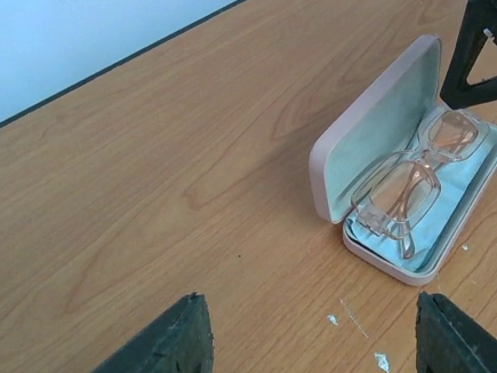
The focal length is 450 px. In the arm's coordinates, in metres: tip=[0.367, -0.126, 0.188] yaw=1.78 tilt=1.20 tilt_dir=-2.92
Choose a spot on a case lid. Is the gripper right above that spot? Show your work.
Case lid: pixel (373, 128)
Where the gripper would land: below the picture
Gap right in the picture ≈ 0.038 m
Gap up in the picture ≈ 0.182 m
Picture right, in the arm's axes = (cos(yaw), sin(yaw)) = (cos(1.78), sin(1.78)) = (-0.208, 0.978)
Picture up, in the arm's axes = (-sin(yaw), cos(yaw)) = (-0.978, -0.208)
Move = gap right × picture right + gap up × picture up = 0.038 × (-0.208, 0.978) + 0.182 × (-0.978, -0.208) = (-0.186, -0.001) m
Target = tip + move = (0.367, -0.126) + (-0.186, -0.001) = (0.181, -0.127) m
Length of the move = √((-0.186)² + (-0.001)²) = 0.186 m
Lined up (within 0.02 m)? 0.186 ≥ 0.02, so no
